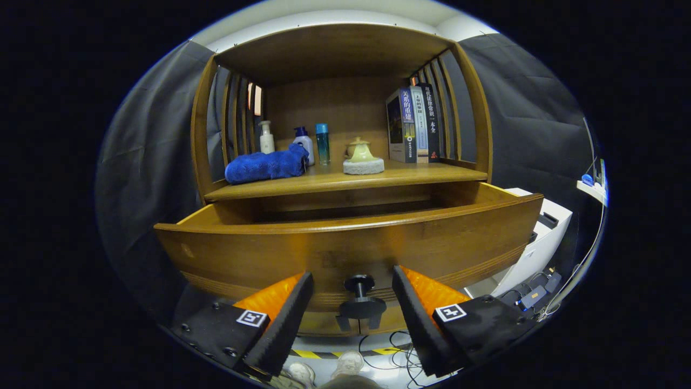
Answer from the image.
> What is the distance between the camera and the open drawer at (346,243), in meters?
About 0.133 meters
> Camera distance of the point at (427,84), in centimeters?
About 36.3 centimeters
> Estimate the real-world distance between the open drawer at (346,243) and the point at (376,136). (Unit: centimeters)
About 55.4 centimeters
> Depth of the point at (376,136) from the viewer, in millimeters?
About 588 millimeters
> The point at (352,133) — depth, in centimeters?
About 57.8 centimeters
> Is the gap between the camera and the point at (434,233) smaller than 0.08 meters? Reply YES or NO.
NO
